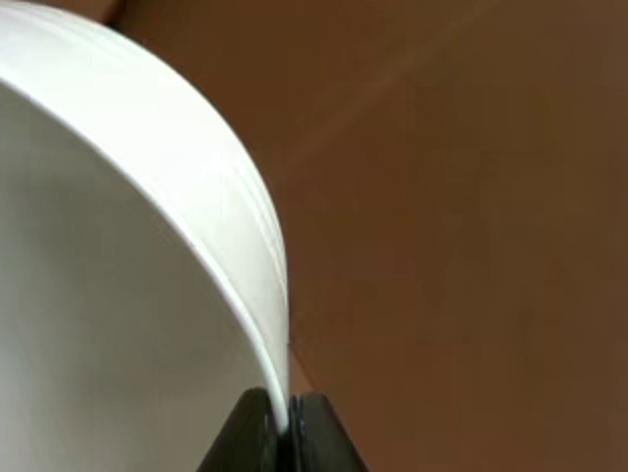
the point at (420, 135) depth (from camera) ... 34.7 cm
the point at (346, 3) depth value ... 35.0 cm
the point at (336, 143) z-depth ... 38.1 cm
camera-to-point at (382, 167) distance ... 36.7 cm
